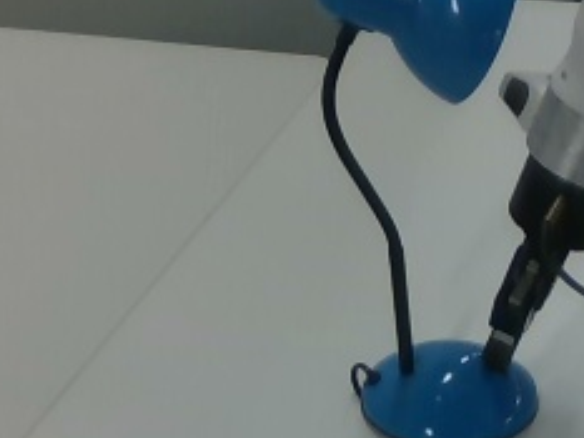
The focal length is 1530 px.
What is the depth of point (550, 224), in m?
1.064
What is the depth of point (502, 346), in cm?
115.4
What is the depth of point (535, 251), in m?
1.078
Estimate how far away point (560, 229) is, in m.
1.064
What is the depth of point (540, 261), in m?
1.081
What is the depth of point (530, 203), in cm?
106.8
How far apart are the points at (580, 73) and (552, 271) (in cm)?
15.5
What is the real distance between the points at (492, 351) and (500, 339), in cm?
1.2
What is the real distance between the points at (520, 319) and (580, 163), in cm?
12.2
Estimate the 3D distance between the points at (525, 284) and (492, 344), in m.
0.084
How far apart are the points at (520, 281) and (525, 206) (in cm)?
5.3
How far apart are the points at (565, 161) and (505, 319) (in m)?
0.128
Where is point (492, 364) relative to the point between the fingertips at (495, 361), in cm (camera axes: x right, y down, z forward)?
-0.3, 0.2, -1.3
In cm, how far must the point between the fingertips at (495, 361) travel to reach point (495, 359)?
1.7
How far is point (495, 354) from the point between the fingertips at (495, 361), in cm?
1.9
